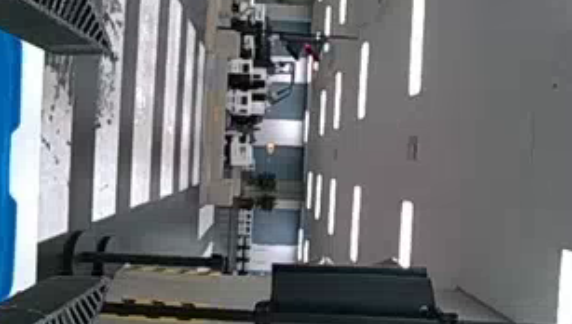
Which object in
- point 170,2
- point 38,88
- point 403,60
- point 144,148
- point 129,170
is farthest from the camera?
point 403,60

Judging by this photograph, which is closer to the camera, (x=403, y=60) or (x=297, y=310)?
(x=297, y=310)

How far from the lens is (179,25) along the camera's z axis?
4.727 metres

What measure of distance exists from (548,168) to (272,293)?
5.770 ft

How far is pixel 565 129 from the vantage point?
2292 mm

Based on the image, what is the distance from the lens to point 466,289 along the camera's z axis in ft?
10.508

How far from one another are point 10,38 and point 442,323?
1.801 metres

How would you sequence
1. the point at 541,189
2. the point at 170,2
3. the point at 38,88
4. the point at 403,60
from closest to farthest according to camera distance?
the point at 38,88
the point at 541,189
the point at 170,2
the point at 403,60

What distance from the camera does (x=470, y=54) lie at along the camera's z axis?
344.6 centimetres

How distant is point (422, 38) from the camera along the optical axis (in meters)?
4.588

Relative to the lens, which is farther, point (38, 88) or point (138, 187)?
point (138, 187)

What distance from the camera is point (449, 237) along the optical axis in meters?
3.556

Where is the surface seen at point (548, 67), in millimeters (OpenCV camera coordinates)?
(1529, -551, 2468)

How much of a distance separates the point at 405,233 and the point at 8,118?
4561 millimetres

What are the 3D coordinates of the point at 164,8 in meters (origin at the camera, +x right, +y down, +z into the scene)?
(-1.228, -1.557, 3.998)

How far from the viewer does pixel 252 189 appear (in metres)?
11.787

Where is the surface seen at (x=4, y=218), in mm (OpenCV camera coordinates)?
(-324, 66, 437)

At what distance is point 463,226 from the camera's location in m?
3.352

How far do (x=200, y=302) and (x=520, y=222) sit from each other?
2075 millimetres

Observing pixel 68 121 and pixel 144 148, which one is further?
pixel 144 148

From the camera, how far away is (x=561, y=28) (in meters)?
2.391

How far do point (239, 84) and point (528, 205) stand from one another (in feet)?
26.426

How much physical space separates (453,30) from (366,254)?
3.483 metres
